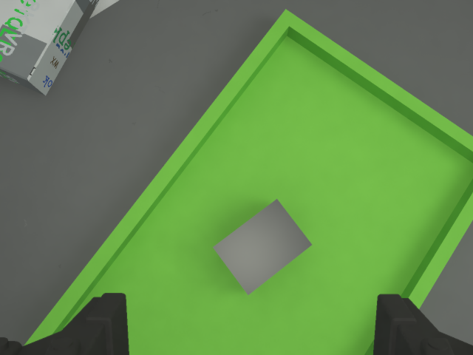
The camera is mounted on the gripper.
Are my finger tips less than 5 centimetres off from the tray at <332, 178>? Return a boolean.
false

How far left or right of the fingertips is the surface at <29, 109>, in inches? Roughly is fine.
5 inches to the left to line up with the surface at <29, 109>.

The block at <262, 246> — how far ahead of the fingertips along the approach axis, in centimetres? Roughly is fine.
8 centimetres ahead.

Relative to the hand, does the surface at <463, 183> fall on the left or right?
Right, as far as I can tell.

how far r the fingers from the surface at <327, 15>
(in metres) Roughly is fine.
0.19 metres away.

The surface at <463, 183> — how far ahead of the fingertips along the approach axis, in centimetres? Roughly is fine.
11 centimetres from the fingertips.

